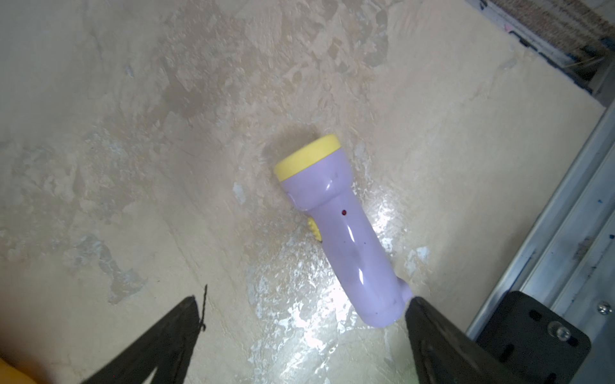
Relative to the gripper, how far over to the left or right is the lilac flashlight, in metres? right by 0.019
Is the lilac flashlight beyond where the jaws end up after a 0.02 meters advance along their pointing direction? Yes.
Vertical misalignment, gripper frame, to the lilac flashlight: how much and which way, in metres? up by 0.007
